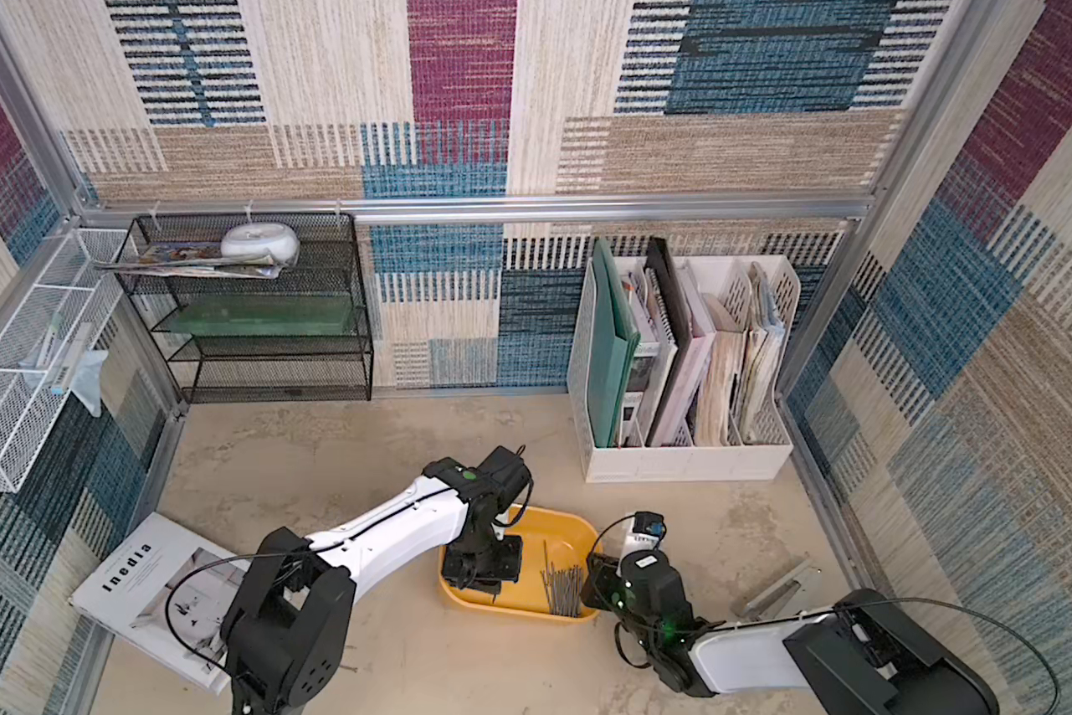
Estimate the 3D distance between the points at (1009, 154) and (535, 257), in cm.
60.4
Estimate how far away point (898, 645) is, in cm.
49.3
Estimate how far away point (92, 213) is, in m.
0.933
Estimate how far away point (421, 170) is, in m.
0.926
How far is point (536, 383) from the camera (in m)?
1.263
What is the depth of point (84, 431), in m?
0.980
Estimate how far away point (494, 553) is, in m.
0.800
